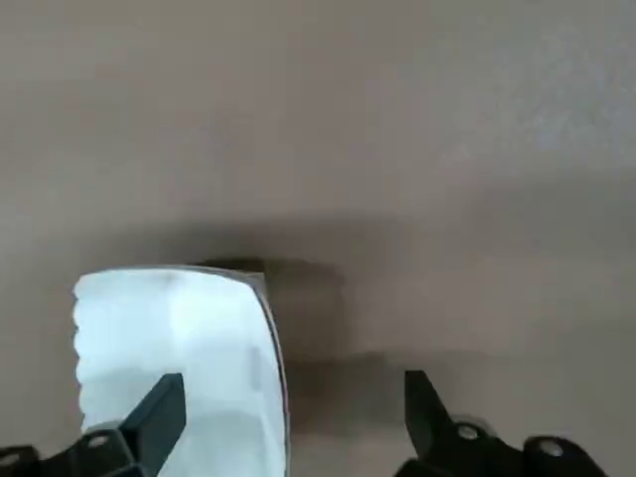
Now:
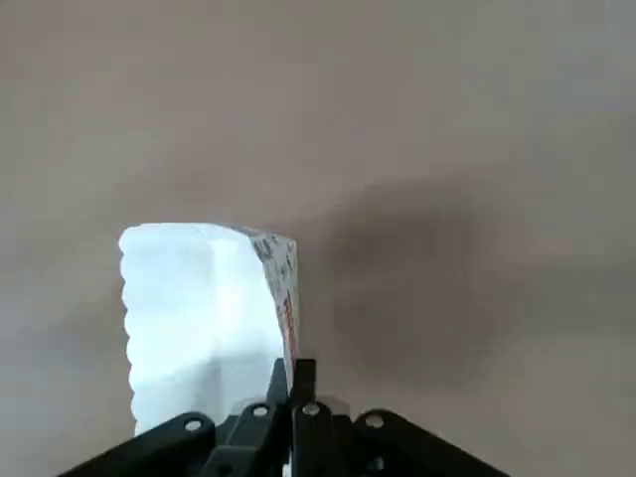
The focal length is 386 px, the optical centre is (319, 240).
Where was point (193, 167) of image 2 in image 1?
[116, 69]
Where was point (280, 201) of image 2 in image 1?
[242, 159]
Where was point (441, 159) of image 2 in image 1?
[501, 164]
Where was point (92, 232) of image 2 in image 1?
out of view
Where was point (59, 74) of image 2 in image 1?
out of view
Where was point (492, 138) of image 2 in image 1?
[582, 154]
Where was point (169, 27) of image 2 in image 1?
out of view
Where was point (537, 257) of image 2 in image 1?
[589, 335]
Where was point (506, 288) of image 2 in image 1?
[534, 367]
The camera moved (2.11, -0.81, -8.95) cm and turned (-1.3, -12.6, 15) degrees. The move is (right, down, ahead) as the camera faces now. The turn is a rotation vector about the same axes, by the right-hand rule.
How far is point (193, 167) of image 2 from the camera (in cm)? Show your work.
In image 1: (116, 69)
Lens distortion: small
Corrected for the turn = (116, 69) rotated by (1.3, 12.6, -15) degrees = (179, 118)
Parallax in y = 118 - 167 = -49 px
Pixels from centre = 118 - 240 = -122 px
Depth = (focal length · move down - pixels from centre · move ahead) / parallax = (386 · (-0.81) - (-122) · (-8.95)) / (-49) = (-312.66 - 1091.9) / (-49) = -1404.56 / (-49) = 28.7 cm
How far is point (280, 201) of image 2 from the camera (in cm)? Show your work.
In image 1: (242, 159)
Lens distortion: small
Corrected for the turn = (242, 159) rotated by (1.3, 12.6, -15) degrees = (308, 163)
Parallax in y = 163 - 201 = -38 px
Pixels from centre = 163 - 240 = -77 px
Depth = (focal length · move down - pixels from centre · move ahead) / parallax = (386 · (-0.81) - (-77) · (-8.95)) / (-38) = (-312.66 - 689.15) / (-38) = -1001.81 / (-38) = 26.4 cm
